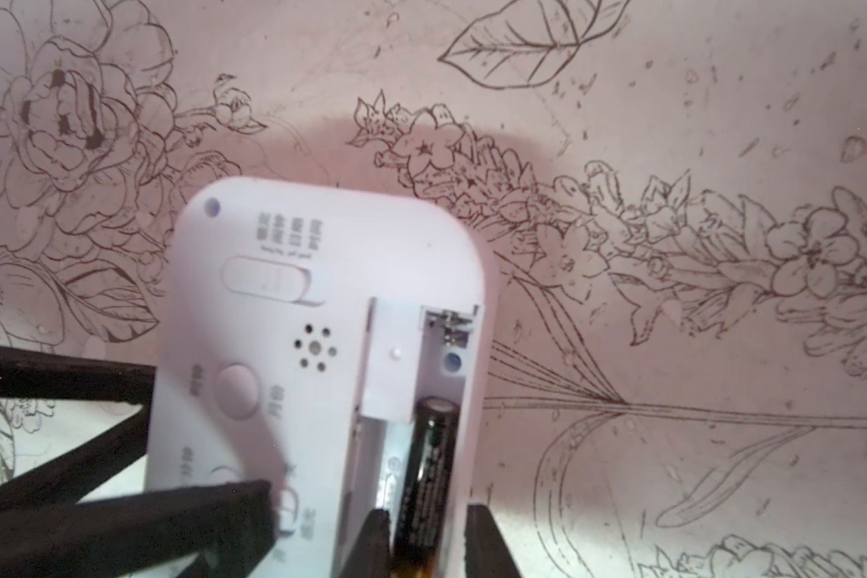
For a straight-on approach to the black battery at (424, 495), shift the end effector 0.1 cm to the left and 0.9 cm up.
